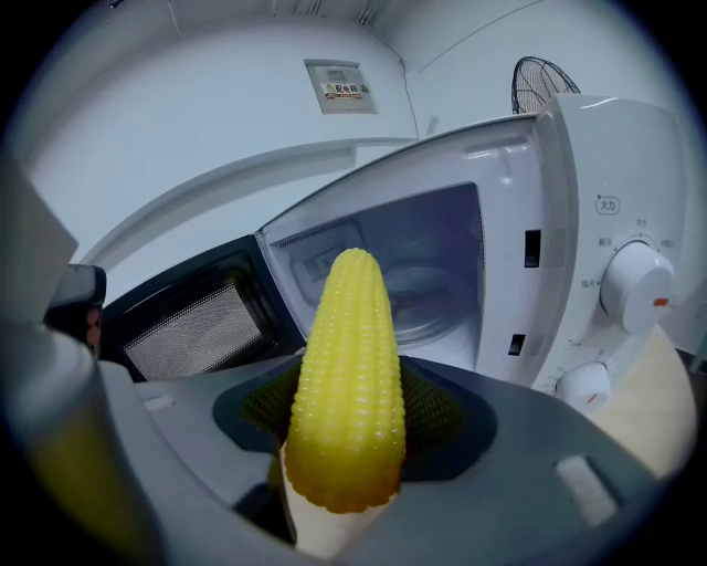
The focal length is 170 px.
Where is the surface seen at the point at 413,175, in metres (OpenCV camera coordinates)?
(0.039, -0.069, 0.098)

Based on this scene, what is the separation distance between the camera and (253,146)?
2.230 ft

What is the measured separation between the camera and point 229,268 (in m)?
0.223

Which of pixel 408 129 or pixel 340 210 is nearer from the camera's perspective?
pixel 340 210

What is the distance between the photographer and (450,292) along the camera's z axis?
0.911ft

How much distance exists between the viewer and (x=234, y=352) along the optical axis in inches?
9.34

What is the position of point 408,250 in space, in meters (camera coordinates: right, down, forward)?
(0.136, -0.072, 0.415)

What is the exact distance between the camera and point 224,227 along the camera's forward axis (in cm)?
83.2

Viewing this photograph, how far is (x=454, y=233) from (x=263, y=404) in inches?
15.65

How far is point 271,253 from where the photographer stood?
0.262m

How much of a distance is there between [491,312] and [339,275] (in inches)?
4.52

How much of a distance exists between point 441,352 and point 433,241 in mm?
266

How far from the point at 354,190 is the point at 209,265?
233mm

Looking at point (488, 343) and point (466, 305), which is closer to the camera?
point (488, 343)

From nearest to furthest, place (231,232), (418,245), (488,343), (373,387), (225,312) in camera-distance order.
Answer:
(373,387), (488,343), (225,312), (418,245), (231,232)

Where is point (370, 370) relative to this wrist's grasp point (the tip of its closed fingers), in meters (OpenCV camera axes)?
(0.014, -0.012, -0.039)

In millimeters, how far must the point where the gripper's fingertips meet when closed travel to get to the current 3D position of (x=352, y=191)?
126

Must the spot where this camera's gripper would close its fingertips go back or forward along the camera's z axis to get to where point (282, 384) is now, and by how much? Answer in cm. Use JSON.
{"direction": "back", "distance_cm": 4.4}

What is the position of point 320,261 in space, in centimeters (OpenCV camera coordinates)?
(-7.9, -3.9, 37.7)

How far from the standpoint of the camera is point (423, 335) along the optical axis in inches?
8.41

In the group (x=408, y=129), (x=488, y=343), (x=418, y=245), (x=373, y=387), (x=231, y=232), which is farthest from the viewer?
(x=408, y=129)

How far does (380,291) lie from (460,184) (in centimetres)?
8.5

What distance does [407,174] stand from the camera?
9.9cm

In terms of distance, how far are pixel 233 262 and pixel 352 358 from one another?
25.3 centimetres

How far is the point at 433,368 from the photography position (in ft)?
0.212

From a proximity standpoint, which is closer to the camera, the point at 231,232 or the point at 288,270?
the point at 288,270

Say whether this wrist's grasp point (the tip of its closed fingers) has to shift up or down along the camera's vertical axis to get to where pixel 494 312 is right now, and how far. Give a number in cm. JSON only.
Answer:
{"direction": "up", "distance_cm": 2.8}
